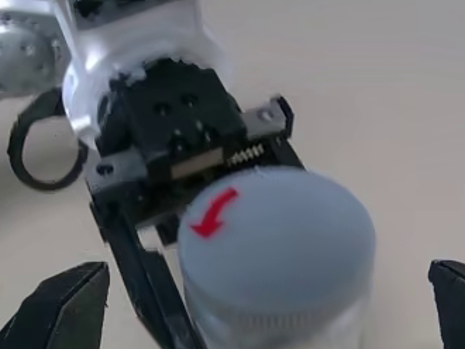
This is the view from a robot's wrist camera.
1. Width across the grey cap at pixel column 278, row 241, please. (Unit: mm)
52
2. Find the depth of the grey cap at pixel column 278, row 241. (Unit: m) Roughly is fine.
0.15
